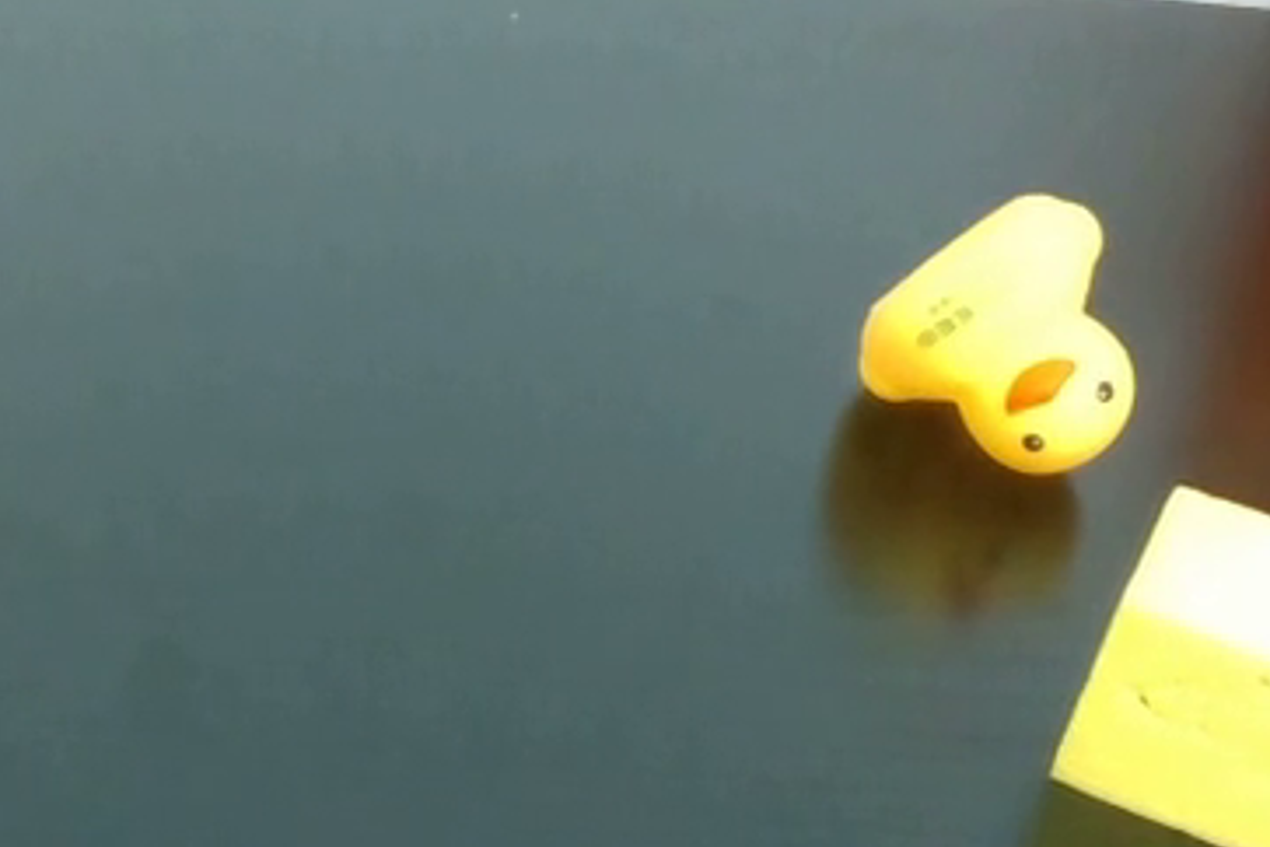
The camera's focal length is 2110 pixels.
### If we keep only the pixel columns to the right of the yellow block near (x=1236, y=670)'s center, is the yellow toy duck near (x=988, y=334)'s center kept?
No

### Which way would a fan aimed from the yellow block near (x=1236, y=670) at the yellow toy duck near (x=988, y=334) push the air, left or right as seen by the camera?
Left

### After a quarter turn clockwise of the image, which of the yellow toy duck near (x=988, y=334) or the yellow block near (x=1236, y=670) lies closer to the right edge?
The yellow toy duck

